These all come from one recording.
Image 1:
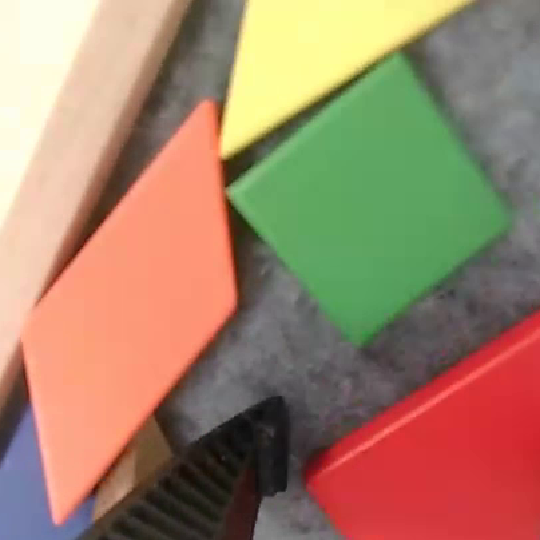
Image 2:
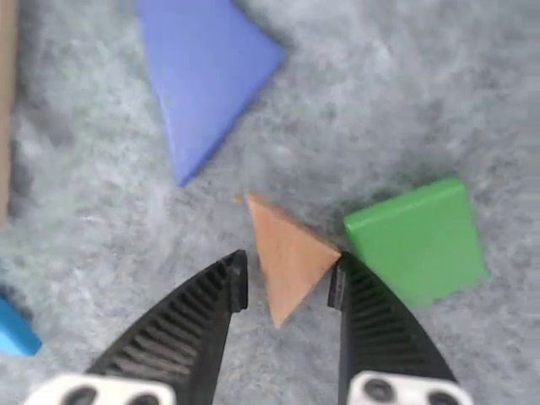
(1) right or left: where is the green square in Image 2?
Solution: right
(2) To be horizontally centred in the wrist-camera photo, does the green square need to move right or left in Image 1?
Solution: left
